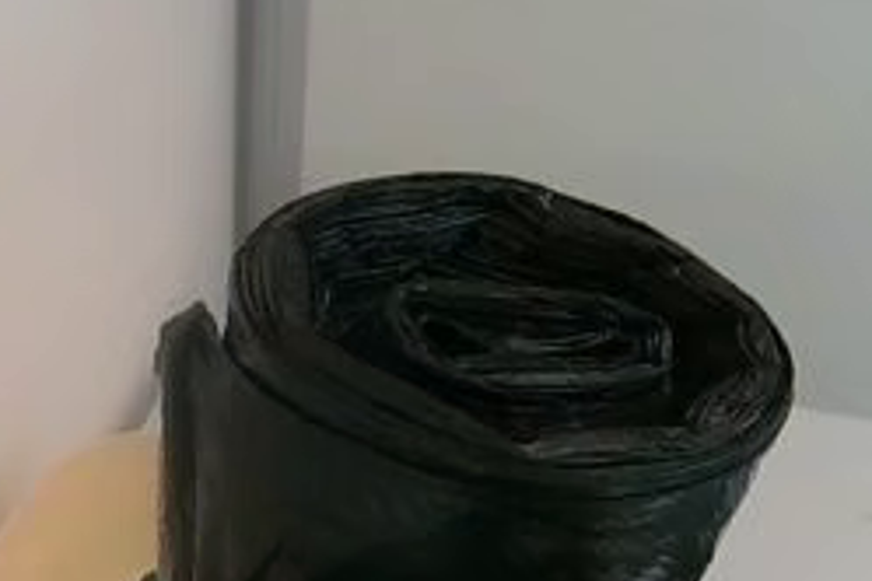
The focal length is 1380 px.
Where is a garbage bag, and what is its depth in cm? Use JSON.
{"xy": [467, 442], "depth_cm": 11.4}
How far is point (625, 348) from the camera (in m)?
0.13
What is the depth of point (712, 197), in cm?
83.6
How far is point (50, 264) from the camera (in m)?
0.58
